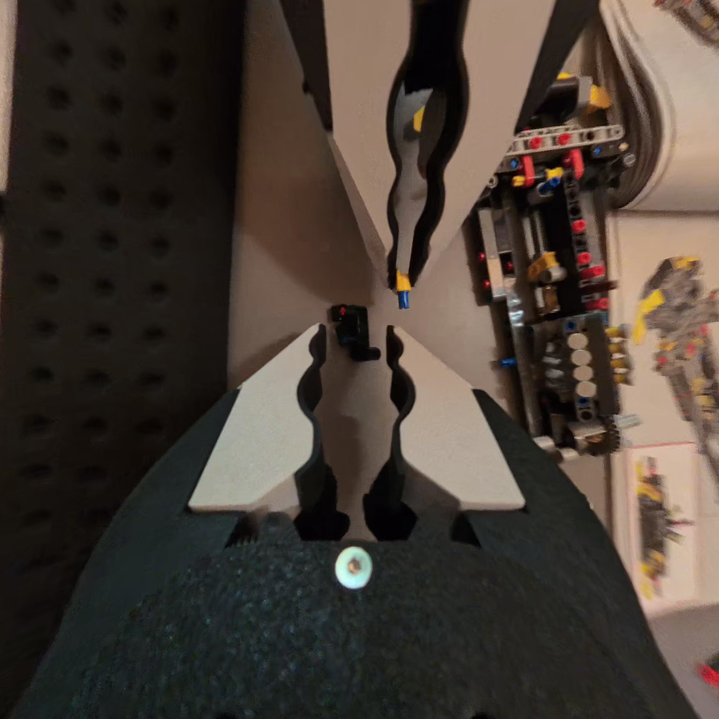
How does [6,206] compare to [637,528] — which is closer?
[6,206]

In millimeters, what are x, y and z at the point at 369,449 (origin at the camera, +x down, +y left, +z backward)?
(52, -6, -176)

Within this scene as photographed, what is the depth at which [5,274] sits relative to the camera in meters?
0.14

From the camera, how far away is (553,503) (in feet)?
0.21

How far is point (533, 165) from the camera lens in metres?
0.17

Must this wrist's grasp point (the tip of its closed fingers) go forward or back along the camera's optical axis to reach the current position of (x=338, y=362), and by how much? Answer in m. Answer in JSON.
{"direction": "forward", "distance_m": 0.021}

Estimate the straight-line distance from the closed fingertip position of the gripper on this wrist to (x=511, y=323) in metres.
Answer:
0.09

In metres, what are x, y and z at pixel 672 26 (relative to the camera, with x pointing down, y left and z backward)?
(-0.198, -0.186, -0.179)

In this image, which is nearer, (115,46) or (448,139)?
(448,139)

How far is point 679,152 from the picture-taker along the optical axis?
0.16m

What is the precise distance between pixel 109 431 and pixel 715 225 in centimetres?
36.9

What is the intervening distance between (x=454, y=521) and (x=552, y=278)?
0.15 m

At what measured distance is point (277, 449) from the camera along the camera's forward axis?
75 mm

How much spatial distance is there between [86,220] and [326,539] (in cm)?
20.0

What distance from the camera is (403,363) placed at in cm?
10.5

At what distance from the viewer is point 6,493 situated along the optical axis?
0.14 metres

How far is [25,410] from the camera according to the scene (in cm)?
13.6

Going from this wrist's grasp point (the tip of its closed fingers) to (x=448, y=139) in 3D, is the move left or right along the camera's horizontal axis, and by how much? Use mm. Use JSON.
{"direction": "right", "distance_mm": 32}

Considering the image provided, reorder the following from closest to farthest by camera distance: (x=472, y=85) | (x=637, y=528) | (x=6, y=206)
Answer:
(x=472, y=85) < (x=6, y=206) < (x=637, y=528)

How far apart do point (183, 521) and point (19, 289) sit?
0.506 feet

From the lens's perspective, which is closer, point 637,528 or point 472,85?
point 472,85

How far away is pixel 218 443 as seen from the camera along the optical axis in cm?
7.6

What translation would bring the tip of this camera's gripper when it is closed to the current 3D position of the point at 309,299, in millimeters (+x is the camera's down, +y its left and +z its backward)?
(-19, 27, -19)

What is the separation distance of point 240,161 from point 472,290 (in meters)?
0.15

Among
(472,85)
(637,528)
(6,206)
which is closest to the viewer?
(472,85)

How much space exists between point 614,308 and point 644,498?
12.4 centimetres

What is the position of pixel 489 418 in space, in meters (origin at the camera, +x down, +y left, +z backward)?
(0.016, -0.036, -0.083)
